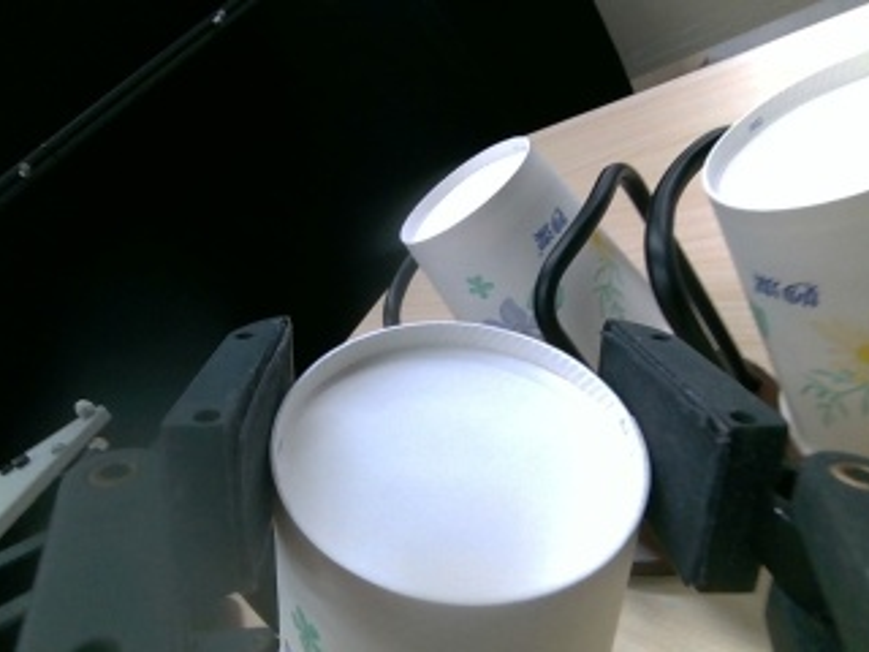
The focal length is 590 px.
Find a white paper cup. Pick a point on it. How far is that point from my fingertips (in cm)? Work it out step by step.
Where the fingertips would meet: pixel (438, 370), depth ≈ 11.2 cm
White paper cup: pixel (460, 449), depth ≈ 8.7 cm
Forward = object depth - fingertip depth = 8.7 - 11.2 = -2.5 cm
Right of the fingertips ≈ 0.1 cm
Down from the fingertips ≈ 1.0 cm
Straight-line distance = √(forward² + right² + down²) = √((-2.5)² + 0.1² + 1.0²) = 2.7 cm
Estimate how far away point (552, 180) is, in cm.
18.6
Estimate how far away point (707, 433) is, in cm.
7.2
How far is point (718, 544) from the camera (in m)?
0.074
